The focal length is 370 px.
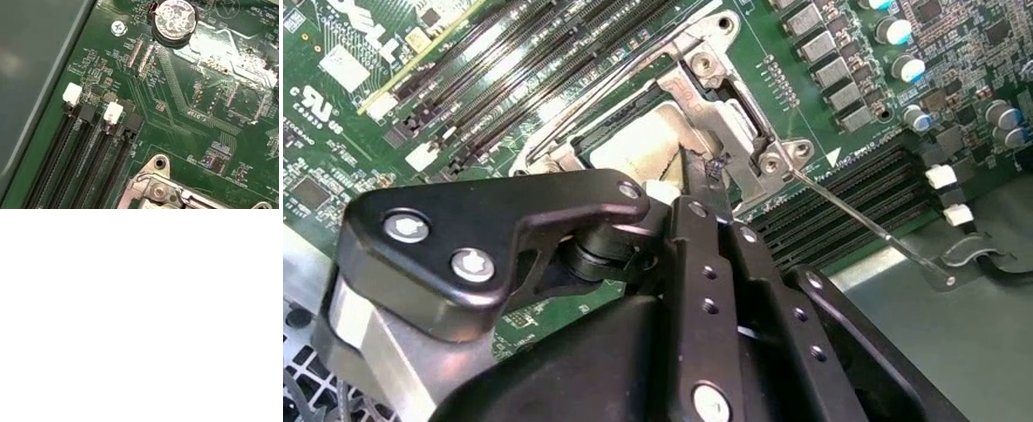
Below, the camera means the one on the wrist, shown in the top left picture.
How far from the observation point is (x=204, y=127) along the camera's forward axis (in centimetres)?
18.2

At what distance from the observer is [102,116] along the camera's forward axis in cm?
17.7

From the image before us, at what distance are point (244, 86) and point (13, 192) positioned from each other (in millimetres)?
126

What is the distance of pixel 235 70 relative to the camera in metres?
0.185

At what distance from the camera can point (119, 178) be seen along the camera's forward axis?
0.588ft

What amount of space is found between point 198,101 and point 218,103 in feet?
0.033

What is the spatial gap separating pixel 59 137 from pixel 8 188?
37 millimetres

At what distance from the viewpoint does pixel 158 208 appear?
170mm

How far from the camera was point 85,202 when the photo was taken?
0.580 feet

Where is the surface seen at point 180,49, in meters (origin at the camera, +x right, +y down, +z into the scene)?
(0.020, -0.027, 0.187)

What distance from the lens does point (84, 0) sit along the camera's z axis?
0.184 metres

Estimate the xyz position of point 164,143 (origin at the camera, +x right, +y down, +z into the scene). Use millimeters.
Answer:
(12, 19, 181)

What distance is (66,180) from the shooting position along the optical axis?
0.576 feet

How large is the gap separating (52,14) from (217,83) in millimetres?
83

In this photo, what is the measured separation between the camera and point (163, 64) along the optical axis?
0.186 m

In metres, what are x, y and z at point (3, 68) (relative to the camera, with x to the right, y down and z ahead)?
(-0.048, -0.012, 0.131)

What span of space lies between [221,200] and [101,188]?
5.9 cm

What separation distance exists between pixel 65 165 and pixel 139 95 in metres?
0.050
